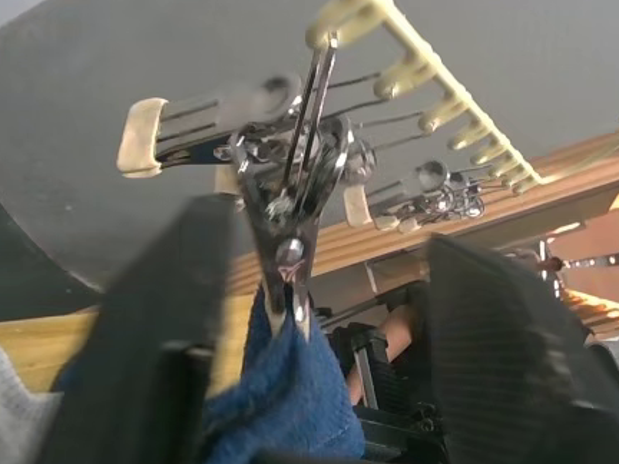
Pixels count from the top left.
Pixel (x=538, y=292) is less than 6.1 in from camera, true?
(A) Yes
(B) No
A
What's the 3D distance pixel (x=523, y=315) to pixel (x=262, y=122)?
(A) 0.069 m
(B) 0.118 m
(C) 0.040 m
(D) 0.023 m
A
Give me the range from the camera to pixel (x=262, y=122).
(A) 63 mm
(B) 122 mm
B
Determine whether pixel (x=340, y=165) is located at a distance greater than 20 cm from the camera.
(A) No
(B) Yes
A
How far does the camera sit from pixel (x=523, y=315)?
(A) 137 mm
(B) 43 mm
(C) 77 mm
C
